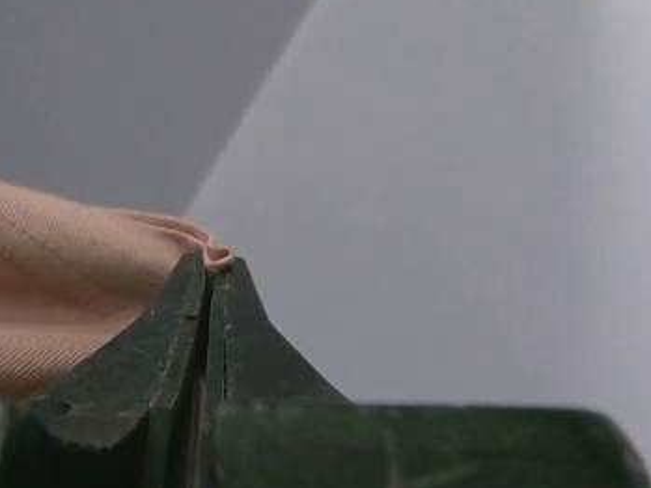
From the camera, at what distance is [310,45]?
28.24 inches

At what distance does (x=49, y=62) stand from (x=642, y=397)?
50.4 cm

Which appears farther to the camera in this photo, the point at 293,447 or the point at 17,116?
the point at 17,116

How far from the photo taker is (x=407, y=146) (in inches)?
23.13

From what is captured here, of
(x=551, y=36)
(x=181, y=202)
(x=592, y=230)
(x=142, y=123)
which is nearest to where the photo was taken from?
(x=592, y=230)

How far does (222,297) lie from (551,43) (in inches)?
21.24

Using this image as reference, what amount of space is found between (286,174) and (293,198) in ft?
0.107

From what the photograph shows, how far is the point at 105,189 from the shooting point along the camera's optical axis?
25.93 inches

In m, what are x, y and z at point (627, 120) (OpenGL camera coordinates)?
(0.213, 0.089, -0.541)

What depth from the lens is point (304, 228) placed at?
0.595 meters

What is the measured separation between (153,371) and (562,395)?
42.2cm

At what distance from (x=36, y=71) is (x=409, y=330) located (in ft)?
1.222

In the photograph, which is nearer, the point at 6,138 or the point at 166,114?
the point at 6,138

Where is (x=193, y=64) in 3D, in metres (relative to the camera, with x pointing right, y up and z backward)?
(-0.124, 0.168, -0.666)

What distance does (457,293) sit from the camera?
1.679 feet

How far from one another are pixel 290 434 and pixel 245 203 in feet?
2.047

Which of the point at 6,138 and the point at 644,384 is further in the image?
the point at 6,138

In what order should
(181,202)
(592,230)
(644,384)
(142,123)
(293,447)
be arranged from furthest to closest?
(181,202) → (142,123) → (592,230) → (644,384) → (293,447)

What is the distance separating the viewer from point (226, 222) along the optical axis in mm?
655

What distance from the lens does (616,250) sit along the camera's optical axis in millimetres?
501

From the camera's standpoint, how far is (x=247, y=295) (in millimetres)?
119

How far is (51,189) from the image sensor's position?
0.633m

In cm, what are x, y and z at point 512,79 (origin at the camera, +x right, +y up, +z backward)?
(14.5, 13.0, -58.5)
